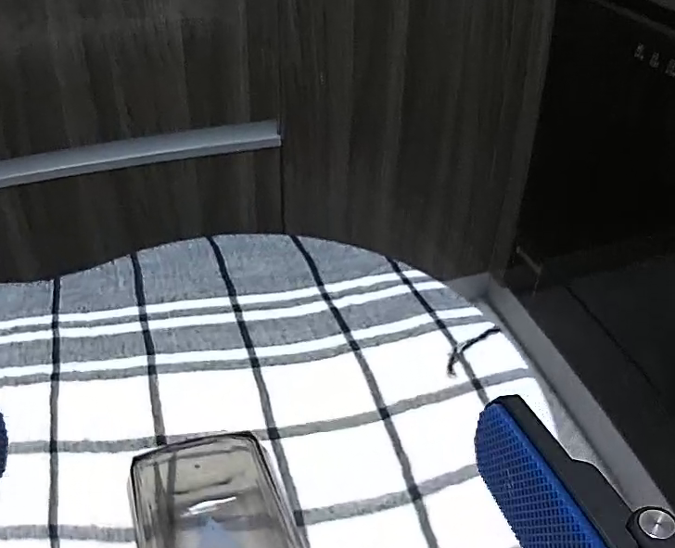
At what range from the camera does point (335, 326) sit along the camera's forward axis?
0.372 metres

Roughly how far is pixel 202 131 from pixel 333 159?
19.4 centimetres

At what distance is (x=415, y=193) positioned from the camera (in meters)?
0.892

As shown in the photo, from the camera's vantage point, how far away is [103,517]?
9.89 inches

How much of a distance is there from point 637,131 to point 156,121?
0.620m

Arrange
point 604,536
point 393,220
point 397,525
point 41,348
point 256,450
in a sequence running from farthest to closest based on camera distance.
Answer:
1. point 393,220
2. point 41,348
3. point 397,525
4. point 256,450
5. point 604,536

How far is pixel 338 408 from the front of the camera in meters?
0.321

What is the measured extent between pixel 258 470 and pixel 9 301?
254mm

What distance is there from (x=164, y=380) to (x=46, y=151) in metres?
0.474

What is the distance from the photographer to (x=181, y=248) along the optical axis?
431 mm

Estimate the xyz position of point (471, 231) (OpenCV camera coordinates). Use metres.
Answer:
(0.236, -0.072, 0.981)

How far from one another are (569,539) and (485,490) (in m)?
0.221

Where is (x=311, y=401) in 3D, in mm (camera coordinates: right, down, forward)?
(-14, 73, 324)

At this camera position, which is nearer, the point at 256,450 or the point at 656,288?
the point at 256,450

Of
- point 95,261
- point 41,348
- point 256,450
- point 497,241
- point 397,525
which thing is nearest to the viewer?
point 256,450

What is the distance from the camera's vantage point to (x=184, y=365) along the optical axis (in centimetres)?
33.7

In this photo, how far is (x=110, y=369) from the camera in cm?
32.8

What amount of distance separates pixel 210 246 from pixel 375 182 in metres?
0.461

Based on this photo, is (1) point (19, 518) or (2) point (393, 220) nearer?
(1) point (19, 518)

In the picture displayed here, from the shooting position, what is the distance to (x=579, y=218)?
0.800 metres

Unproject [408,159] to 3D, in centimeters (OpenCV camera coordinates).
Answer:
(10.9, -17.1, 84.7)

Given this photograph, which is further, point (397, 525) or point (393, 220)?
point (393, 220)

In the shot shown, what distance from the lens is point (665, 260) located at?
0.650 metres
